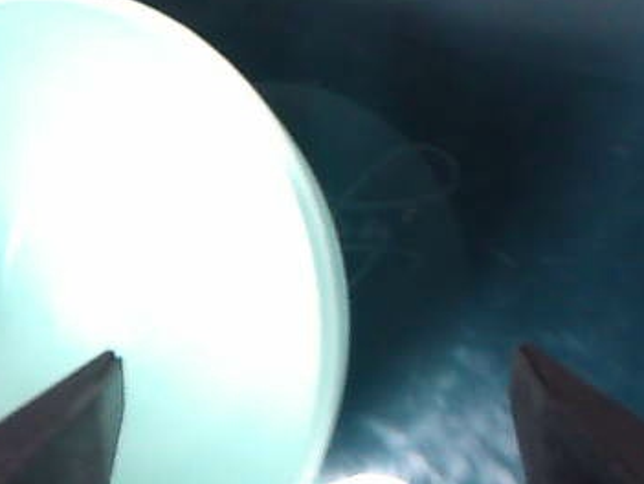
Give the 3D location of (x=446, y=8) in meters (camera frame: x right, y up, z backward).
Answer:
(0.027, 0.050, -0.175)

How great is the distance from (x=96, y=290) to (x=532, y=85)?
0.110 metres

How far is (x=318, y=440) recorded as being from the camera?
0.129 meters

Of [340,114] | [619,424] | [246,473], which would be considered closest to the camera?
[619,424]

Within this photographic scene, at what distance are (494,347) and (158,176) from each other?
0.083 meters

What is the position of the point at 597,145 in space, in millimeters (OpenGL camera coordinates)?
(55, 19, -166)

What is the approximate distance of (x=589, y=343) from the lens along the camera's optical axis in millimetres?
167

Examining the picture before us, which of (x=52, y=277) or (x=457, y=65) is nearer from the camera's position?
(x=457, y=65)

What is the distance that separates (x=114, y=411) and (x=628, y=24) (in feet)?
0.398

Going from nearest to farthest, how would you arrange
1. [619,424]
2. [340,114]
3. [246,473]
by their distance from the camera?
1. [619,424]
2. [246,473]
3. [340,114]

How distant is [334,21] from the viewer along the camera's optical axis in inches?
7.21

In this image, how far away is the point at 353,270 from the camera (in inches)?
7.17

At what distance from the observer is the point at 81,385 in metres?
0.110

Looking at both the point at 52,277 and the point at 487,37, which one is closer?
the point at 487,37

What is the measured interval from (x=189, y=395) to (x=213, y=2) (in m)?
0.091

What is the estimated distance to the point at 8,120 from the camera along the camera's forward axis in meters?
0.179

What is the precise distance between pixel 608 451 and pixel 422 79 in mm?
103

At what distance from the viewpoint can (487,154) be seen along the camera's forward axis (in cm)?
17.3

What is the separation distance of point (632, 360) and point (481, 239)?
0.037 metres

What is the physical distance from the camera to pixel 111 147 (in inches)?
7.38

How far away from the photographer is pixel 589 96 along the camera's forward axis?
0.166 m

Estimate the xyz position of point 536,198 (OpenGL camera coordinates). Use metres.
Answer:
(0.044, 0.009, -0.170)

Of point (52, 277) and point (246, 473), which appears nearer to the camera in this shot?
point (246, 473)
